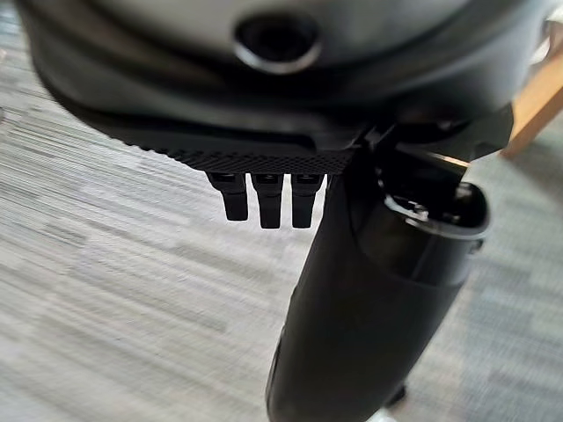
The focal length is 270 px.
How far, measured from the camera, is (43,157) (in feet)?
2.611

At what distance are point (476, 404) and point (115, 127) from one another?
715mm

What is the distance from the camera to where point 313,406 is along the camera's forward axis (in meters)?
0.089

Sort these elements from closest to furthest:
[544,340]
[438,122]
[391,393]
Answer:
[438,122] < [391,393] < [544,340]

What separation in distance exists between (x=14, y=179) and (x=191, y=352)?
0.744m

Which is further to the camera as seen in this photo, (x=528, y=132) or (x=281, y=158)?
(x=528, y=132)

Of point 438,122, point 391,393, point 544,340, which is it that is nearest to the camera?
point 438,122

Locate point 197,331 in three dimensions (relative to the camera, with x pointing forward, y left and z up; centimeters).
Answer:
(59.8, 21.7, -24.5)

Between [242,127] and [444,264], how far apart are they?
0.184 feet

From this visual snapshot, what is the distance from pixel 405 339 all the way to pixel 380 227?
3.2 centimetres

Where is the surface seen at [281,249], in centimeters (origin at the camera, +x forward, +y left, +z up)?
(65.1, 3.0, -6.8)

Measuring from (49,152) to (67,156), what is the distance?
6.2cm

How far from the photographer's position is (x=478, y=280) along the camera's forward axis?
0.591 metres

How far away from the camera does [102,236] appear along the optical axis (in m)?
0.698

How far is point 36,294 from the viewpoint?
65.4 cm

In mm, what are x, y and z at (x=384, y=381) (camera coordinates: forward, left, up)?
(79, -27, -47)

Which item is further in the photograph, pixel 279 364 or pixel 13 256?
pixel 13 256

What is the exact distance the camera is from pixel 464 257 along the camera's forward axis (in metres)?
0.063

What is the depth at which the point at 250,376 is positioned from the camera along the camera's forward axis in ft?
1.834

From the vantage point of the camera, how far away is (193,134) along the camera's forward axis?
63mm

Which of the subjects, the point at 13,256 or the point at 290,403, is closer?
the point at 290,403

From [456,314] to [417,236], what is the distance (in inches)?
24.96

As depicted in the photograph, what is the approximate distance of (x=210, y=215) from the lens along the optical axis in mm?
697
